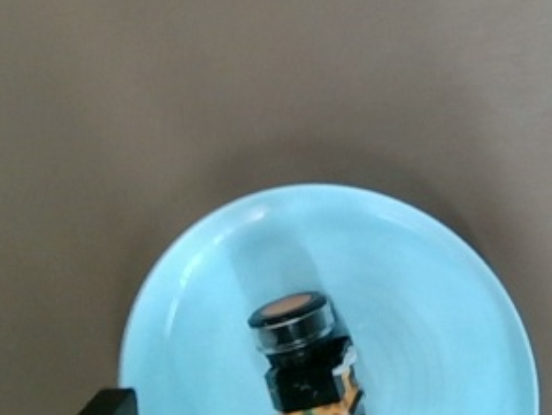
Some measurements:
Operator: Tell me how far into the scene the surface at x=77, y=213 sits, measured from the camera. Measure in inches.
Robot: 14.4in
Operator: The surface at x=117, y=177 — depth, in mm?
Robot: 358mm
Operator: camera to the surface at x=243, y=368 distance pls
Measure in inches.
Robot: 13.7in
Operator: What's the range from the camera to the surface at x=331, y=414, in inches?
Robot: 12.1in
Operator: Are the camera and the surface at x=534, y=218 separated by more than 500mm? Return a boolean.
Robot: false
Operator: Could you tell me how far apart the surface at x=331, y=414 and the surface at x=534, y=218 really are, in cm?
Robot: 11.9cm
